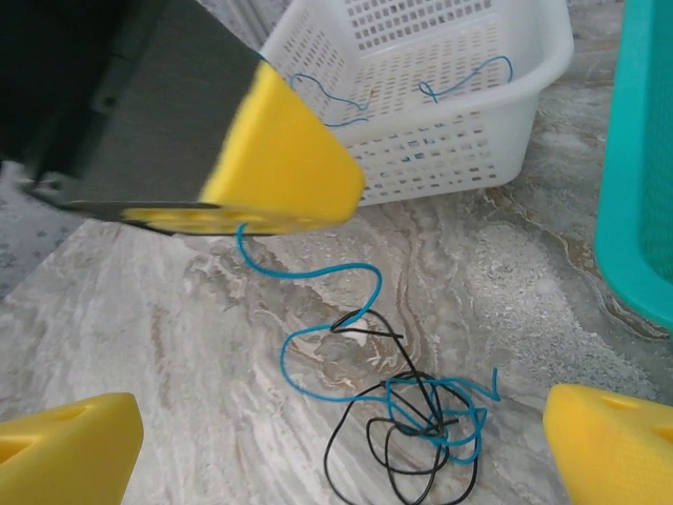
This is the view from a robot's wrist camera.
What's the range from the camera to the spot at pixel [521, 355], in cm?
23
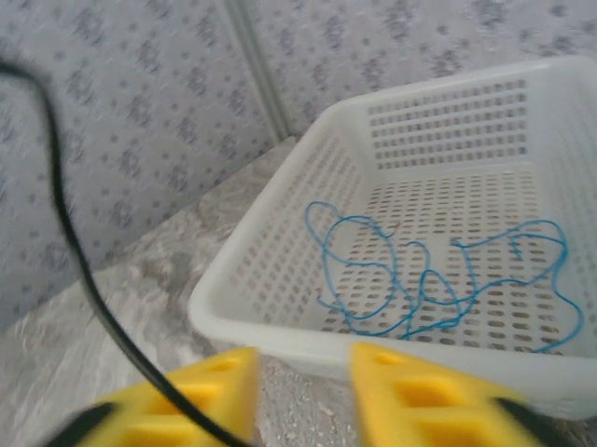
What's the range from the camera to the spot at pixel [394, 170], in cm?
46
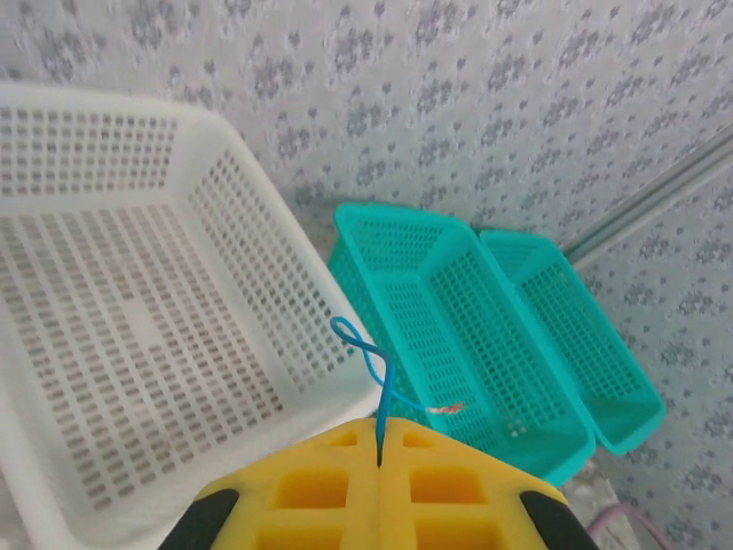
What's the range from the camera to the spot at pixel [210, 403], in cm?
39
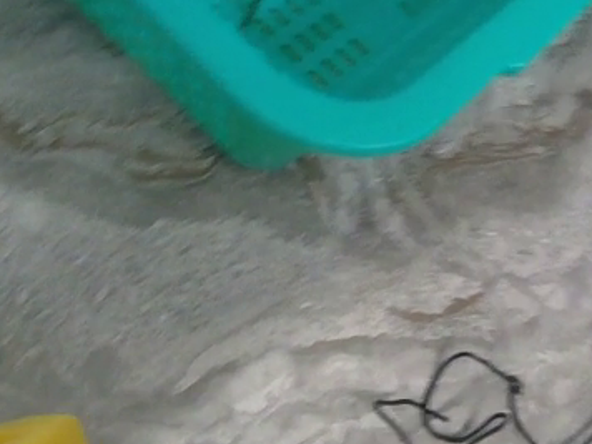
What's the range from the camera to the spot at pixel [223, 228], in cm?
24
